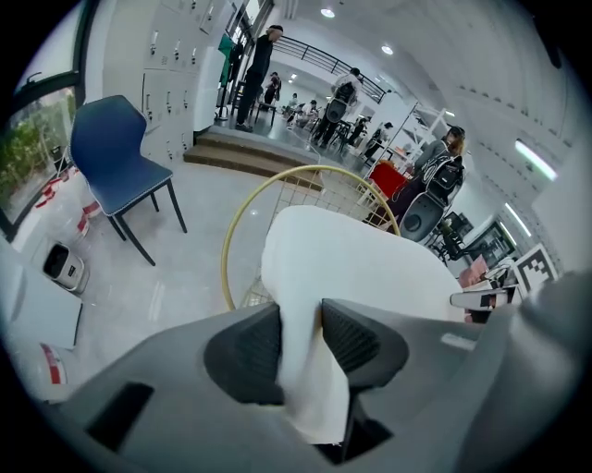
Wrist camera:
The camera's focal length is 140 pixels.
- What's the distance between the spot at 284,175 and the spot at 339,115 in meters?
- About 2.86 meters.
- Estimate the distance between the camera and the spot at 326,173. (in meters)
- About 2.29 meters.
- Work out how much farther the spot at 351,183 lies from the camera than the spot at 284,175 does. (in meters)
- About 2.14 meters.
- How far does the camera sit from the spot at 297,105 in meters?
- About 3.29 meters.
